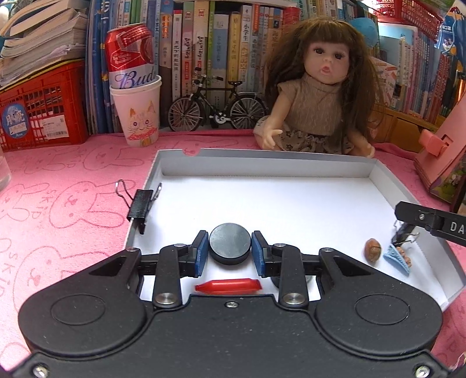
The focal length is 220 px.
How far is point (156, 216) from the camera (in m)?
0.193
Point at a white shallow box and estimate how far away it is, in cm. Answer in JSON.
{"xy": [262, 163], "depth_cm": 25.2}
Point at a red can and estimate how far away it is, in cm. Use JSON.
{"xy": [130, 54], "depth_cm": 22.0}
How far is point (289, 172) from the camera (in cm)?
26.2
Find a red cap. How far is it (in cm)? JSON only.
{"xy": [229, 285], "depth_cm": 13.7}
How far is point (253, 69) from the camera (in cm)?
34.4
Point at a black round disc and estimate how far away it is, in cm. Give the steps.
Location: (230, 240)
Endpoints: (230, 222), (230, 265)
Span in pixels = 265 - 222 = 43 px
Actual span ≈ 3.3 cm
Depth = focal length × actual span / span in pixels = 220 × 3.3 / 43 = 16.9 cm
